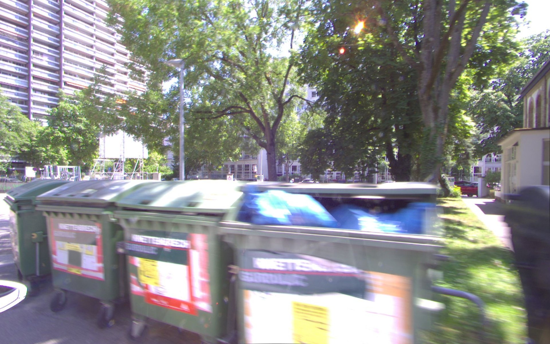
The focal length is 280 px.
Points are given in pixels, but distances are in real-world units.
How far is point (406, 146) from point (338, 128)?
4.17 meters

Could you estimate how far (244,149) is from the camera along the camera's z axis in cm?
2245

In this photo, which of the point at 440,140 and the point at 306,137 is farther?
the point at 306,137

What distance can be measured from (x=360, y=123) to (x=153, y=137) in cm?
1099

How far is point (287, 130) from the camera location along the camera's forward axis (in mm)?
20709

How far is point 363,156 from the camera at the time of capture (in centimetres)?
1439

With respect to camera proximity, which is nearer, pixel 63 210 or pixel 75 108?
pixel 63 210

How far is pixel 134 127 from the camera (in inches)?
513

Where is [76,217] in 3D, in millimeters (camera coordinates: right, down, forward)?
(-2126, 408, 2998)

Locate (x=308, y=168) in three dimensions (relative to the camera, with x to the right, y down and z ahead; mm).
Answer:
(2128, -515, 18330)

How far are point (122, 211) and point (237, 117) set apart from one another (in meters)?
13.8

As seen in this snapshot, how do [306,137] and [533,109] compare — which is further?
[533,109]

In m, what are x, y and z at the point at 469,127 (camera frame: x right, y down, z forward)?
(11.69, -2.90, 16.94)

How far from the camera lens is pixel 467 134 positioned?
59.9 feet

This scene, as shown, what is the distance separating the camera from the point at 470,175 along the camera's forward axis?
5319 centimetres

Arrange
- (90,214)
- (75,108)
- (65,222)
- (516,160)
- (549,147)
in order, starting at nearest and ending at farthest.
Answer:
(90,214), (65,222), (516,160), (549,147), (75,108)

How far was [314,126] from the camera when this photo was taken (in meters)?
21.9

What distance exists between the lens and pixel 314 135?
18.7 meters

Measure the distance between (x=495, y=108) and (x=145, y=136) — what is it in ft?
102

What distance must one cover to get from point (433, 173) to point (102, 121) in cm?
1224

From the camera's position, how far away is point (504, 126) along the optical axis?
26738 mm

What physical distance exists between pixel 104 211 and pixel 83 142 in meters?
38.4

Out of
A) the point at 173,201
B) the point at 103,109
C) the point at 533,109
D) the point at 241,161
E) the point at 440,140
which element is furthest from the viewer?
the point at 241,161
